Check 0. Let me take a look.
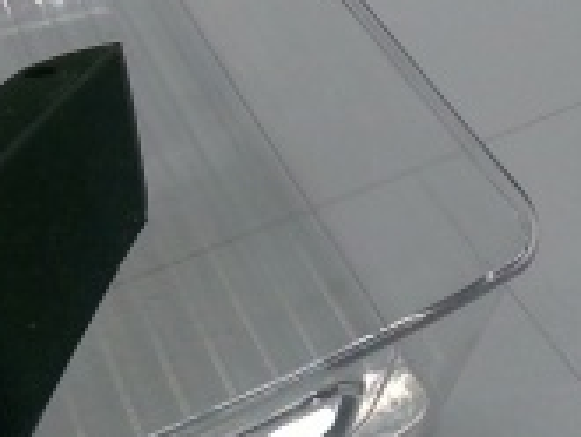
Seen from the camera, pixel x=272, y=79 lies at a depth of 9 inches.
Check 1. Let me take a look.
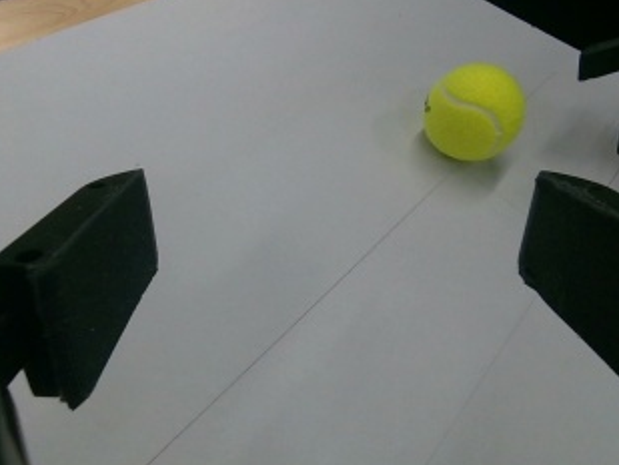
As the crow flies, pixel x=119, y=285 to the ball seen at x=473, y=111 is 10 inches.
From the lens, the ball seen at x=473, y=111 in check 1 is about 11 inches away.
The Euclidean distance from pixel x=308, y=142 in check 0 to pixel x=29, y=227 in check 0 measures 6 inches.
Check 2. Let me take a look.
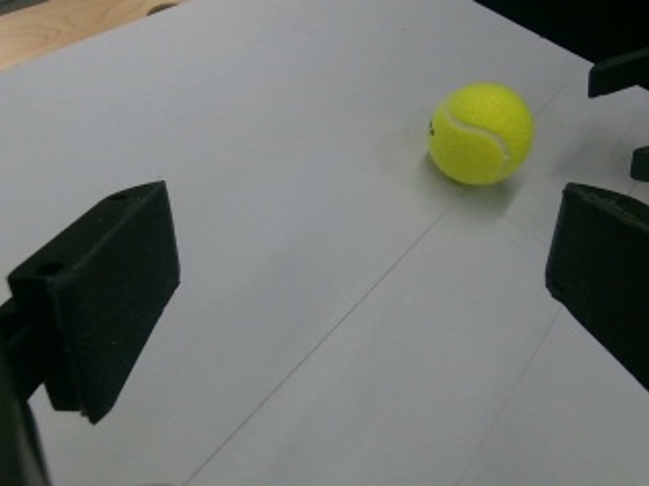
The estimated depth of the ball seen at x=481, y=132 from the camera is 10 inches.
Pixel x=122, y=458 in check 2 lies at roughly 7 inches from the camera.
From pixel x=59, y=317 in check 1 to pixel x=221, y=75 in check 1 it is 12 inches.
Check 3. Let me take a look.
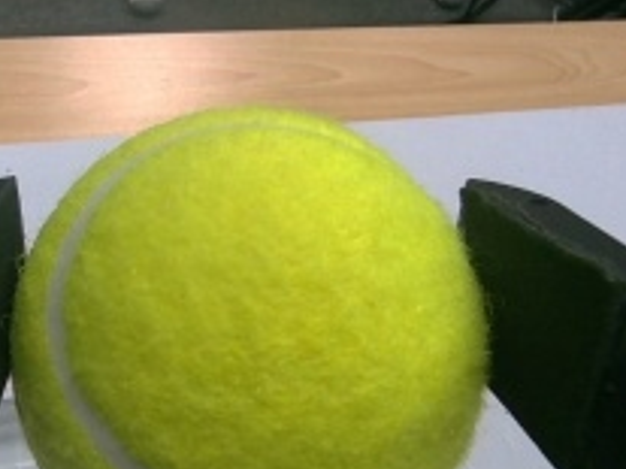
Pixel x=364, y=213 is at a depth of 3 inches.
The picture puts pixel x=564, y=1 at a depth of 77 inches.
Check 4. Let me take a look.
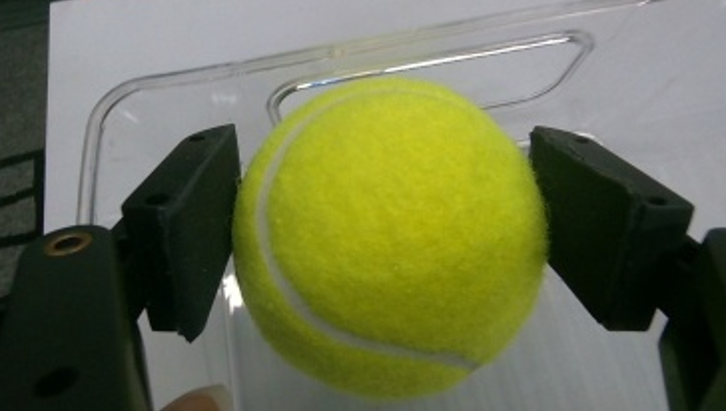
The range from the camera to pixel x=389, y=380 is 3 inches.
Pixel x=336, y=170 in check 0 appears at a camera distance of 8 inches.
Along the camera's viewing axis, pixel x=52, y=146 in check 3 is 11 inches out.
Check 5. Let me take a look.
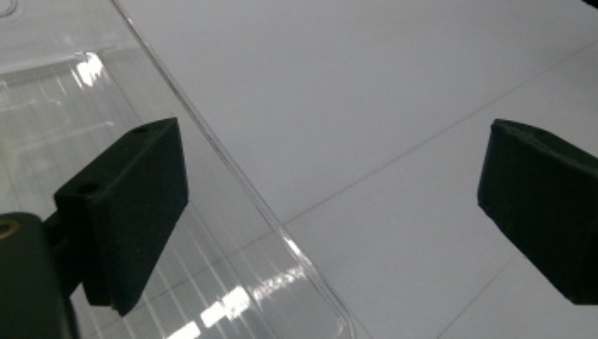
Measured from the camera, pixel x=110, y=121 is 9 inches away.
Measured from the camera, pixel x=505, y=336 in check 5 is 7 inches away.
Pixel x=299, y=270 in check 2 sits 10 inches from the camera.
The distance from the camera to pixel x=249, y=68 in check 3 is 15 inches.
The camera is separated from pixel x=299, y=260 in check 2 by 10 inches.
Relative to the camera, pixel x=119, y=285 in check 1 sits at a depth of 3 inches.
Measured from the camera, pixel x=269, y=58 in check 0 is 9 inches away.
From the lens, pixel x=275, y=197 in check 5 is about 8 inches away.
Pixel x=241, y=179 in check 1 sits 11 inches from the camera.
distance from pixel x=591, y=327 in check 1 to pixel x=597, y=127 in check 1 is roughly 15 inches
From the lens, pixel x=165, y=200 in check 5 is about 4 inches away.
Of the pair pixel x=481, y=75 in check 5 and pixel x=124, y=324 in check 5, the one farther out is pixel x=481, y=75 in check 5.
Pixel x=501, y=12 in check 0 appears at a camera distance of 10 inches.
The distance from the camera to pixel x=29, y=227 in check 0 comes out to 3 inches.
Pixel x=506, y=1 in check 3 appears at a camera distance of 77 inches.
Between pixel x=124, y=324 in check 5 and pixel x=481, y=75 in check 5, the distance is 13 inches.
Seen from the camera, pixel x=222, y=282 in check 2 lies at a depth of 10 inches.
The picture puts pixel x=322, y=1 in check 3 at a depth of 68 inches.
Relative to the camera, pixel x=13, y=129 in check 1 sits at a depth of 11 inches.
